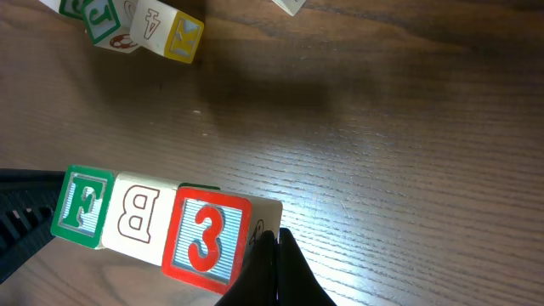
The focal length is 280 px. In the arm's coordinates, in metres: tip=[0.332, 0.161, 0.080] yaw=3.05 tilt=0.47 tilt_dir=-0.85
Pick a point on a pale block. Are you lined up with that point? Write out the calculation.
Pale block: at (137, 223)
Where the gripper would land: (318, 191)
Error right in the picture ≈ -0.046 m
Error up in the picture ≈ 0.008 m (as if seen from straight overhead; perspective puts the point's pixel below the landing spot)
Picture right, in the arm's axes = (cos(yaw), sin(yaw)) = (cos(3.05), sin(3.05)) = (-0.996, 0.091)
Picture up, in the arm's axes = (-sin(yaw), cos(yaw)) = (-0.091, -0.996)
Move = error right · picture right + error up · picture up = -0.046 · (-0.996, 0.091) + 0.008 · (-0.091, -0.996) = (0.045, -0.012) m
Target = tip + move = (0.332, 0.161) + (0.045, -0.012) = (0.377, 0.149) m
Distance to move = √(0.045² + (-0.012)²) = 0.047 m
Lined up (within 0.02 m)? 0.047 ≥ 0.02, so no
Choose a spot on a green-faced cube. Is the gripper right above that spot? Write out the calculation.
Green-faced cube: at (87, 185)
Where the gripper would land: (318, 191)
Error right in the picture ≈ -0.075 m
Error up in the picture ≈ 0.019 m
Picture right, in the arm's axes = (cos(yaw), sin(yaw)) = (cos(3.05), sin(3.05)) = (-0.996, 0.091)
Picture up, in the arm's axes = (-sin(yaw), cos(yaw)) = (-0.091, -0.996)
Move = error right · picture right + error up · picture up = -0.075 · (-0.996, 0.091) + 0.019 · (-0.091, -0.996) = (0.073, -0.026) m
Target = tip + move = (0.332, 0.161) + (0.073, -0.026) = (0.405, 0.135) m
Distance to move = √(0.073² + (-0.026)²) = 0.077 m
Lined up (within 0.02 m)? 0.077 ≥ 0.02, so no
